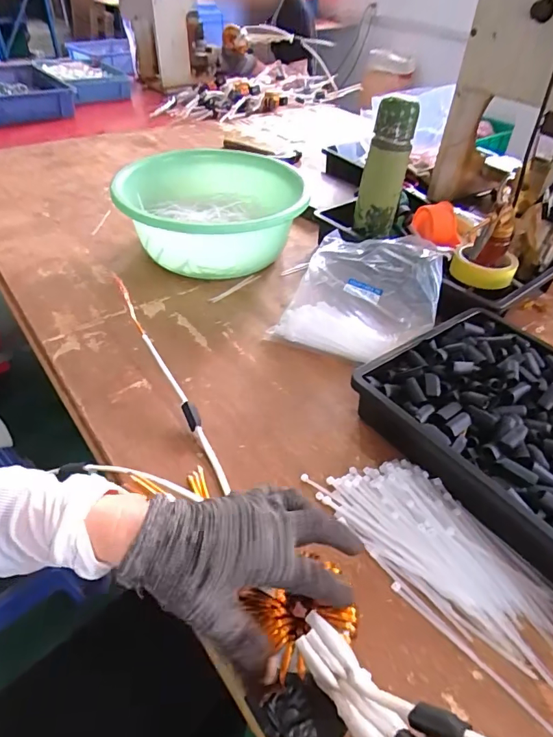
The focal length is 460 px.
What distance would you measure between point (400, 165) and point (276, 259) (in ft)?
0.787

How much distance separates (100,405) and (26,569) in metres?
0.237

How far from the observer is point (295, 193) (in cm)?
77.8

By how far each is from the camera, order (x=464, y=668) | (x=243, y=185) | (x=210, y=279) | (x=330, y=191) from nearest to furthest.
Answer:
(x=464, y=668) < (x=210, y=279) < (x=243, y=185) < (x=330, y=191)

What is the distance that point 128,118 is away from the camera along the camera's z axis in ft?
4.747

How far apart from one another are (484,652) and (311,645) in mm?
154

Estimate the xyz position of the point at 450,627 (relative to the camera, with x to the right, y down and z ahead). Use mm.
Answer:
(144, 213, 377)

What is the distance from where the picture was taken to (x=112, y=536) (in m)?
0.289

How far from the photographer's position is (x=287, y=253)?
32.80 inches

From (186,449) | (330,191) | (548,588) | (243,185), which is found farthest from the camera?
(330,191)

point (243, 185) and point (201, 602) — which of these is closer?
point (201, 602)

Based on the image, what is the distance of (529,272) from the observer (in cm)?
72.7

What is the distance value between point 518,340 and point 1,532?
1.826ft

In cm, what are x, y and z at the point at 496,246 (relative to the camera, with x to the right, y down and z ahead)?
(32.6, -18.1, 68.0)

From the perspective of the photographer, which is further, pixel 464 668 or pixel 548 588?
pixel 548 588

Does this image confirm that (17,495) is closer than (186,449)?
Yes

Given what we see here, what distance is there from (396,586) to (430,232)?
65.2cm

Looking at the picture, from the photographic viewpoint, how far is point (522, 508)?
1.305 feet

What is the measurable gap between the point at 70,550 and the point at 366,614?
0.243 meters

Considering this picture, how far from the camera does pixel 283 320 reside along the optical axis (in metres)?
0.635

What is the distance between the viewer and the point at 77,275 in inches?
28.92

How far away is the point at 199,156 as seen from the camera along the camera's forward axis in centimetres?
82.9

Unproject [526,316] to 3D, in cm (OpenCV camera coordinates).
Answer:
(39.0, -8.2, 71.4)
